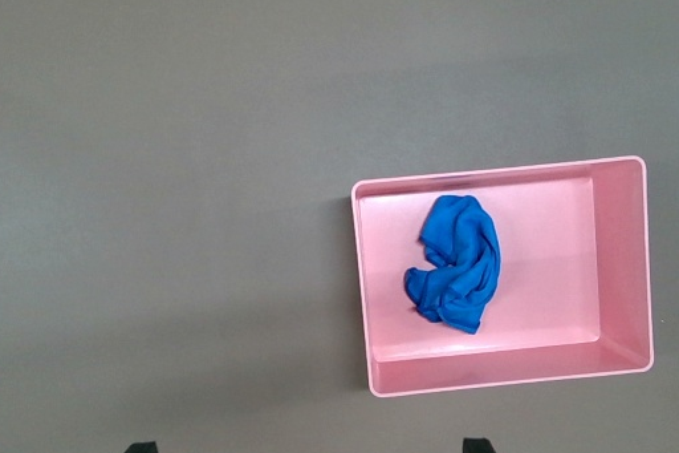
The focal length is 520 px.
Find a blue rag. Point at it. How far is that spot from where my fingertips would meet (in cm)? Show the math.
Where the fingertips would meet: at (311, 449), depth ≈ 16.4 cm
Blue rag: at (452, 294), depth ≈ 62.0 cm
Ahead = object depth - fingertip depth = 62.0 - 16.4 = 45.6 cm
Right of the fingertips ≈ 14.0 cm
Down from the fingertips ≈ -2.2 cm
Distance = sqrt(ahead^2 + right^2 + down^2) = sqrt(45.6^2 + 14.0^2 + (-2.2)^2) = 47.8 cm
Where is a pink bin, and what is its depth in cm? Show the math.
Position in the image: (568, 314)
Opposite edges: (361, 289), (648, 264)
Apparent size = sqrt((648 - 361)^2 + (289 - 264)^2) = 288 px
Physical size ≈ 33.3 cm
Distance from the camera = focal length * physical size / apparent size = 520 * 33.3 / 288 = 60.1 cm
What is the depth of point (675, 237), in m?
0.65
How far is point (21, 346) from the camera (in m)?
0.66
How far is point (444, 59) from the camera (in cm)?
62.9
